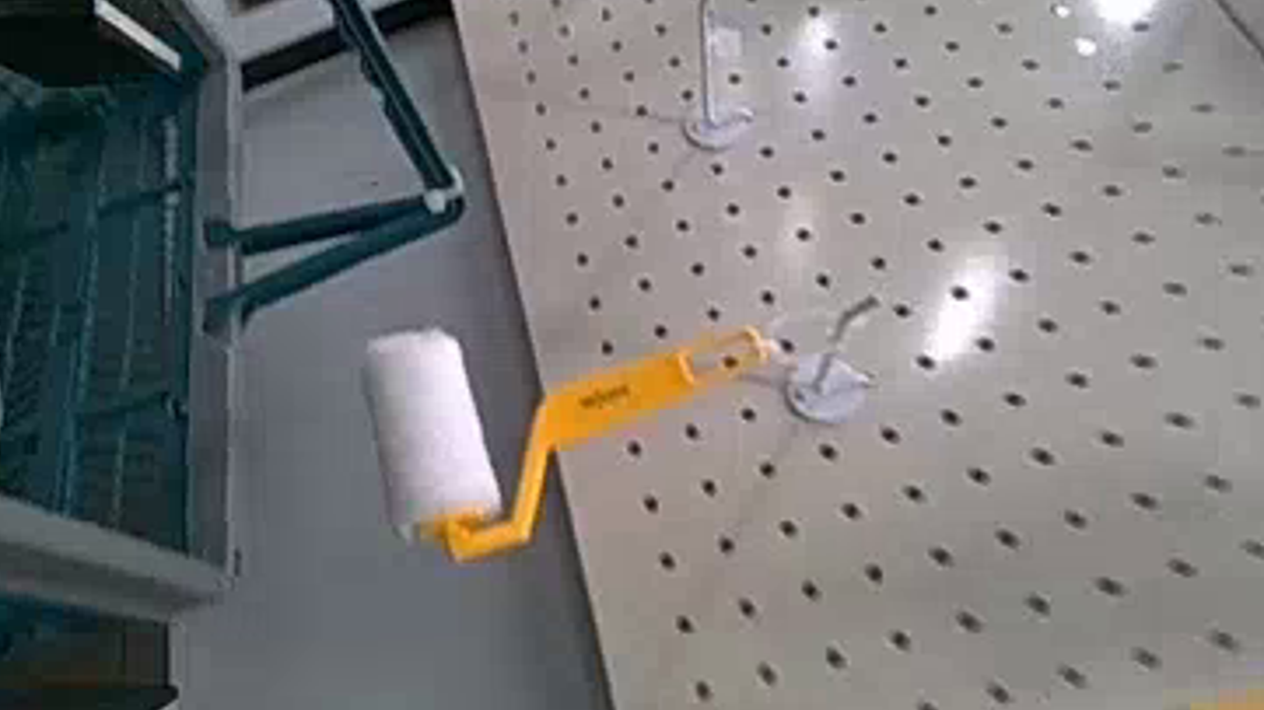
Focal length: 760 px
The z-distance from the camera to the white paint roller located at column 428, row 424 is 0.288 m.
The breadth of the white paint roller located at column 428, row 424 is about 0.039 m.
